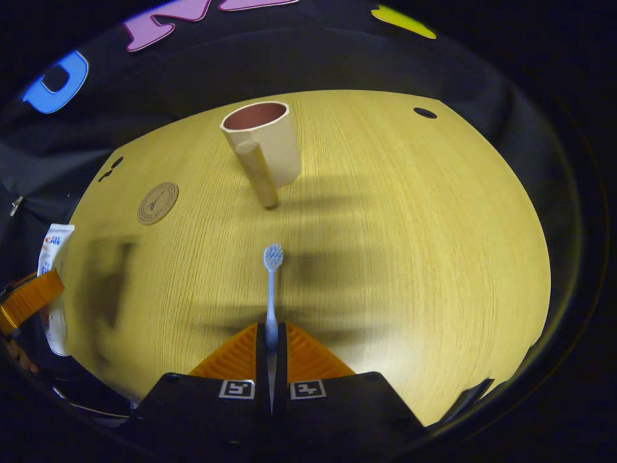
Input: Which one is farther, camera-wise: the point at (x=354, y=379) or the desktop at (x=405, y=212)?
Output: That would be the desktop at (x=405, y=212).
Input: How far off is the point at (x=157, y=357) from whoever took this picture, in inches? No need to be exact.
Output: The depth is 6 inches.
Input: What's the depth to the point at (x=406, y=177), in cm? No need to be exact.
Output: Roughly 24 centimetres from the viewpoint.
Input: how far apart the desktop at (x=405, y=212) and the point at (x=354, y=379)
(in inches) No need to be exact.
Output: Approximately 8 inches.
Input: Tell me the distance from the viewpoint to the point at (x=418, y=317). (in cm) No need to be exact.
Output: Roughly 16 centimetres from the viewpoint.
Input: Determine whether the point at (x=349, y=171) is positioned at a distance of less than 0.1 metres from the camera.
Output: No.
